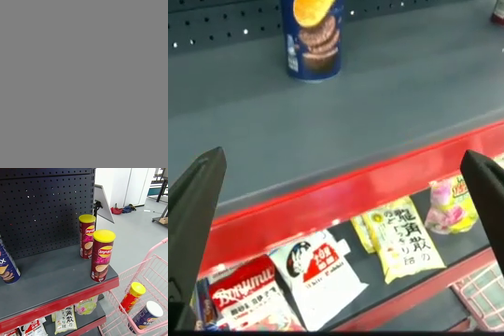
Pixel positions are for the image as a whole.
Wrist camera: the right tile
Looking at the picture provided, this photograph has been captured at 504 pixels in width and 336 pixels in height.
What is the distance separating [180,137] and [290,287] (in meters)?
0.397

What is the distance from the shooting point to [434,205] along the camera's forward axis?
668 millimetres

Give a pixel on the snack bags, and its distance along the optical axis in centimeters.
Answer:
(402, 238), 66.6 centimeters

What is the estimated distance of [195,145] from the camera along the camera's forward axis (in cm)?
27.6

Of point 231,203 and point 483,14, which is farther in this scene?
point 483,14

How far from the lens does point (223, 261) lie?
22.7 centimetres

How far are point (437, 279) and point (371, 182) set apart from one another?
0.478 m

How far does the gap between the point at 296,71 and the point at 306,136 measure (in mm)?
111

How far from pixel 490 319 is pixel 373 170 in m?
0.979

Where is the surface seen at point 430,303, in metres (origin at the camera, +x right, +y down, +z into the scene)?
(0.304, 0.438, 0.983)

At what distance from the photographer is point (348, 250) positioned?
2.120 feet

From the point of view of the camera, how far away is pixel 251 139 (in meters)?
0.282

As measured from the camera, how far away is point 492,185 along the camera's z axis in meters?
0.109

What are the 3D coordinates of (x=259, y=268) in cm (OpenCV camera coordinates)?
(-14.9, 19.6, 58.2)

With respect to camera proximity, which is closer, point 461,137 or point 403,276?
point 461,137

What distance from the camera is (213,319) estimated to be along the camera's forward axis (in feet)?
1.773

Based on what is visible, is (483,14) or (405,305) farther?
(405,305)

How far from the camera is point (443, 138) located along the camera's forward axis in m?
0.289
